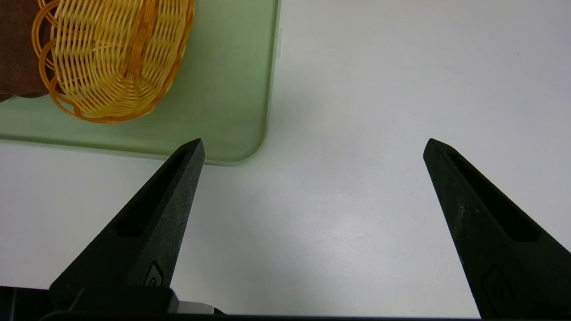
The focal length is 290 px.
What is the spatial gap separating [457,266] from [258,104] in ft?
0.86

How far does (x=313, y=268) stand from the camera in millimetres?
292

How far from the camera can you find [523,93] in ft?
0.97

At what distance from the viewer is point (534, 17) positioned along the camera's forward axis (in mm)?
295

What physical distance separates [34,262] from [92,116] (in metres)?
0.17

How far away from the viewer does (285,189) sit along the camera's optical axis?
0.29 m

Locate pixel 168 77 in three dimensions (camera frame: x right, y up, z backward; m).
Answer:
(-0.098, 0.070, -0.237)

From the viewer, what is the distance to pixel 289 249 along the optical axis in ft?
0.95

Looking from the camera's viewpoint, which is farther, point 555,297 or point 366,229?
point 366,229

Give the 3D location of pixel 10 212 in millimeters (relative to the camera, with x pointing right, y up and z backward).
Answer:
(-273, -49, -281)

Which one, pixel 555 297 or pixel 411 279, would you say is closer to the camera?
pixel 555 297

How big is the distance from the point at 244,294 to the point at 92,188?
18.4cm

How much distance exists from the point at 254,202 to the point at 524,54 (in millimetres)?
316

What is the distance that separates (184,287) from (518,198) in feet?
1.16

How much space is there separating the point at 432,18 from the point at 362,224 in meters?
0.22

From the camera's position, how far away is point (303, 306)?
293mm

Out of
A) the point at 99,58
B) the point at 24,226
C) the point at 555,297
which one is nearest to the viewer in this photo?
the point at 555,297

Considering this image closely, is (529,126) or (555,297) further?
(529,126)

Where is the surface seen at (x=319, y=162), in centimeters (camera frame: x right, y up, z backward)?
(3.1, 0.0, -29.0)

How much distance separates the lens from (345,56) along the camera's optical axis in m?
0.29

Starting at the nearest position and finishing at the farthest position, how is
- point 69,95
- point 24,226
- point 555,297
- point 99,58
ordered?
point 555,297 < point 69,95 < point 99,58 < point 24,226

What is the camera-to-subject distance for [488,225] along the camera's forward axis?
78 mm

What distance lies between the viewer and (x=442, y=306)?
297mm
